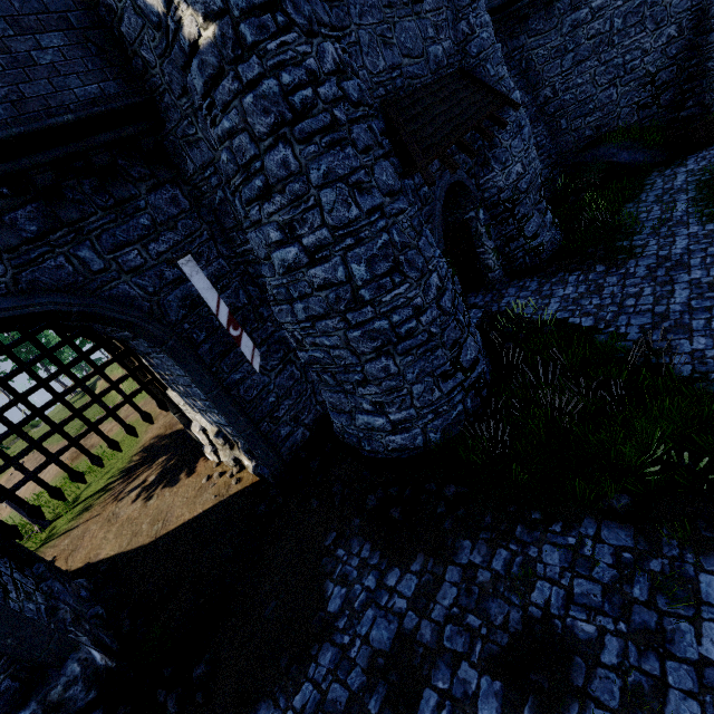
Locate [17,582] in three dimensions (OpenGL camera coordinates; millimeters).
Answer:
(-7211, -4796, -7578)

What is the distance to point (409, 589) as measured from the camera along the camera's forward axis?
5.98 meters

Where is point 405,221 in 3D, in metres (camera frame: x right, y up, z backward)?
(0.91, 2.54, -6.70)

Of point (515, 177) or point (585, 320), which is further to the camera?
point (515, 177)

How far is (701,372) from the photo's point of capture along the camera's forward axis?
22.2 ft

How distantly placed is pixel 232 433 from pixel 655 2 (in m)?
23.4

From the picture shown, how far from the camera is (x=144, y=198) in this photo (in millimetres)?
7223

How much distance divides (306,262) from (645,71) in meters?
19.8

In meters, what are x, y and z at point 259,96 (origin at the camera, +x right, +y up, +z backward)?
(-1.50, 4.00, -5.48)

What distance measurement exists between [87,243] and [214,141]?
9.85ft

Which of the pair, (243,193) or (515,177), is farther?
(515,177)

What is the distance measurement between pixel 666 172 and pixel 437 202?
39.0ft

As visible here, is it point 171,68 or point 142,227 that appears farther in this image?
point 142,227

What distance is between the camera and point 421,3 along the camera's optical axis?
8.80m

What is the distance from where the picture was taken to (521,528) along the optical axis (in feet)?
19.7

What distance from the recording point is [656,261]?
389 inches

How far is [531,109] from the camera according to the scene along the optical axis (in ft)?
53.1

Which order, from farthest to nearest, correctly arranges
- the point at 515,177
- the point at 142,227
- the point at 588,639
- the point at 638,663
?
1. the point at 515,177
2. the point at 142,227
3. the point at 588,639
4. the point at 638,663

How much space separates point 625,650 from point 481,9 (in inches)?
593

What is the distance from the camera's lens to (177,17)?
536 cm

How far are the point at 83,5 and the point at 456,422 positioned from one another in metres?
10.4

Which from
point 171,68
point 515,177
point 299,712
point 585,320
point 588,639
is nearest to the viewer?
point 588,639

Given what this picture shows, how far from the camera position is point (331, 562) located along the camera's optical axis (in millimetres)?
7062
